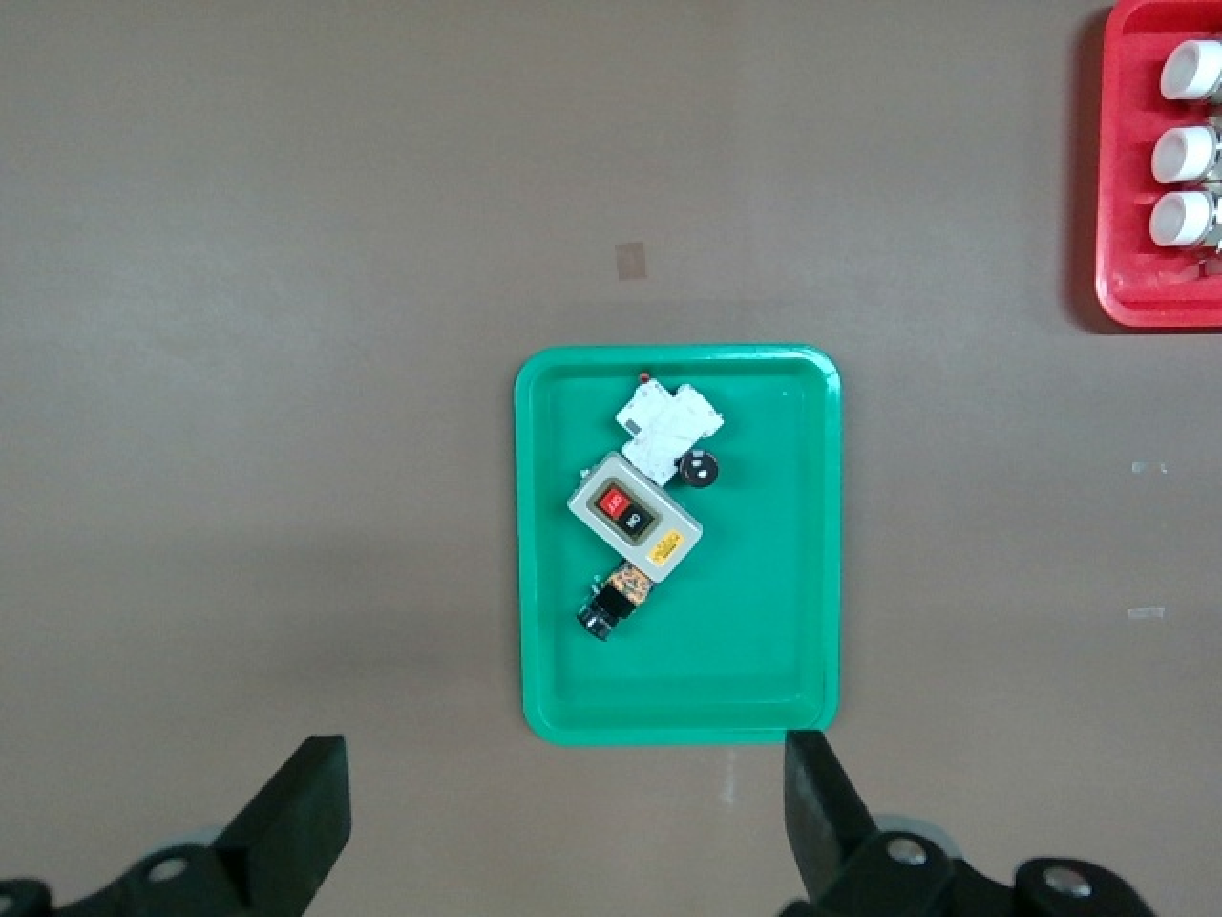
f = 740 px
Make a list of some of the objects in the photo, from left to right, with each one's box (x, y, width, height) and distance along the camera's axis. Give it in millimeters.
1. green plastic tray: [516, 344, 326, 401]; 636 mm
2. black cylindrical connector: [579, 585, 57, 55]; 607 mm
3. white plastic part: [617, 380, 107, 107]; 591 mm
4. black round knob: [678, 449, 42, 40]; 580 mm
5. red plastic tray: [1096, 0, 126, 329]; 609 mm
6. white plastic part: [1149, 191, 65, 55]; 577 mm
7. white plastic part: [1151, 126, 67, 57]; 569 mm

